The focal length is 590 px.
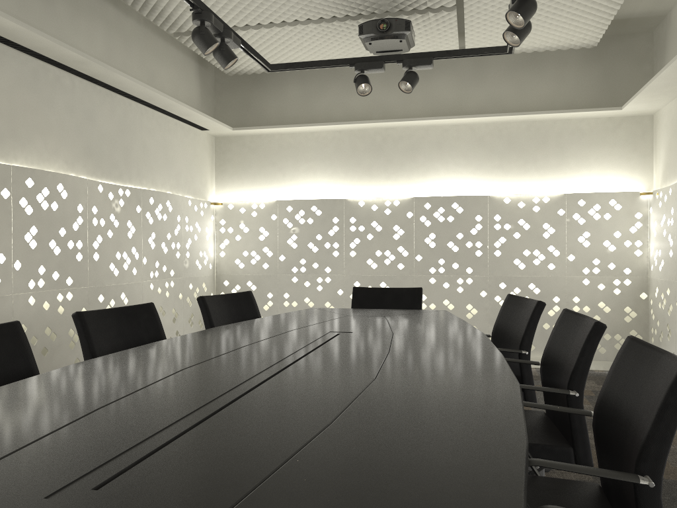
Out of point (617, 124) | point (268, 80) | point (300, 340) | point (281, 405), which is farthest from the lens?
point (268, 80)

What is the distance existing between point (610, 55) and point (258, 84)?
116 inches

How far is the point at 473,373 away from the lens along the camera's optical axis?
4.98 ft

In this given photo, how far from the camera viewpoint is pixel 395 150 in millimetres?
5046

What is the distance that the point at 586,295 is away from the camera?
4.59 m

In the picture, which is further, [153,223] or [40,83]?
[153,223]

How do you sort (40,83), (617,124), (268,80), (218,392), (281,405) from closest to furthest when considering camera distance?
(281,405) < (218,392) < (40,83) < (617,124) < (268,80)

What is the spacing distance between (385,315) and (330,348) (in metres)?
0.97

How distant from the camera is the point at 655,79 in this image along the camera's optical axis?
3620 mm

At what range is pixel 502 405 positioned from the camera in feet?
3.95

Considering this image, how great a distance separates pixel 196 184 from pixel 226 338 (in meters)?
3.17

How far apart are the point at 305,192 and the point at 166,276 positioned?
1.45m

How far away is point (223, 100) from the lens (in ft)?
17.7

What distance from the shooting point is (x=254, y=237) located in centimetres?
519

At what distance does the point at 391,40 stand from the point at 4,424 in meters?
3.13

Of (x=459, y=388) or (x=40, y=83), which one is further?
(x=40, y=83)

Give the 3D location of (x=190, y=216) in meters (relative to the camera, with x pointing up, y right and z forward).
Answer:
(0.31, -1.22, 4.84)

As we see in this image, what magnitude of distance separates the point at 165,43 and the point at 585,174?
347cm

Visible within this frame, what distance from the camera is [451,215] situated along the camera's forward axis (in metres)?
4.80

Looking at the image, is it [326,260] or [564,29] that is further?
[326,260]

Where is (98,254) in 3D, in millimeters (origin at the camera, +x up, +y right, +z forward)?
(-2, -1484, 3622)

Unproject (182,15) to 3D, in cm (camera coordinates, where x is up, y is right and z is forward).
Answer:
(154, -101, 379)

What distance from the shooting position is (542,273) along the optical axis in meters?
4.64
